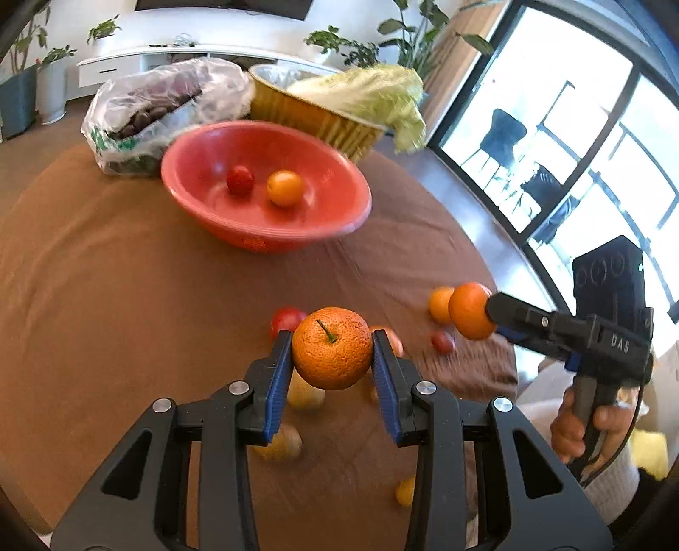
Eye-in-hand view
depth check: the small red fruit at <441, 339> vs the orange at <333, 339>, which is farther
the small red fruit
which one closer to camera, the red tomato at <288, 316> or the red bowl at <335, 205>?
the red tomato
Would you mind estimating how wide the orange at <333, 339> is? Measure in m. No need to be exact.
0.03 m
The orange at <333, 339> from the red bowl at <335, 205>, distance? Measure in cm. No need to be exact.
18 cm
